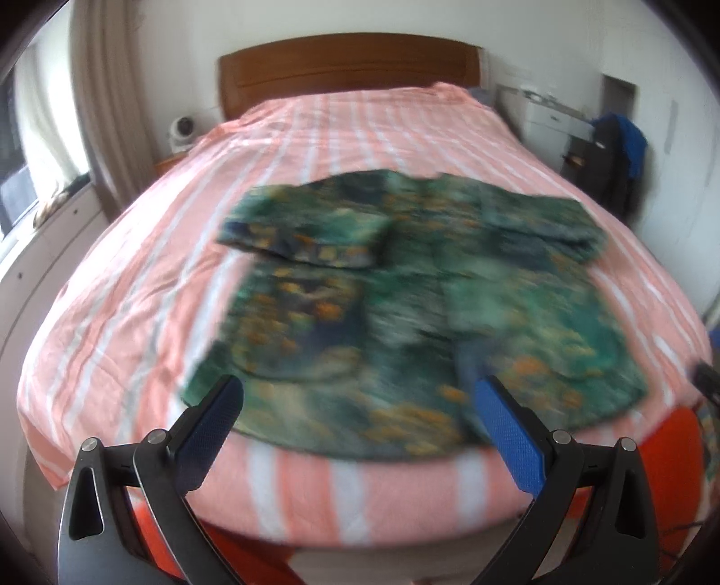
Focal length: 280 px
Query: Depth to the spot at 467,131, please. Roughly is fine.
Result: 1124 mm
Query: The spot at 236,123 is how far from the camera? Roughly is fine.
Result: 1428 mm
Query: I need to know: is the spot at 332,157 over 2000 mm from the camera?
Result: no
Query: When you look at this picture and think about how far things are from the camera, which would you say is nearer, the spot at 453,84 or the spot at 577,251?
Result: the spot at 577,251
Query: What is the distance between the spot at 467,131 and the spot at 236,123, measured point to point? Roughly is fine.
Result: 1398 mm
